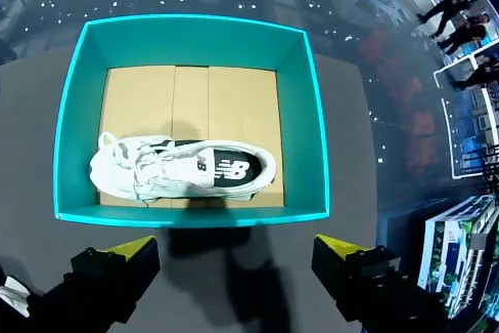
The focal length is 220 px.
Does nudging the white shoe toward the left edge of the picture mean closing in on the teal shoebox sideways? yes
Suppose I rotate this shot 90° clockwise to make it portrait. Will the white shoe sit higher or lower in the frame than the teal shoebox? lower
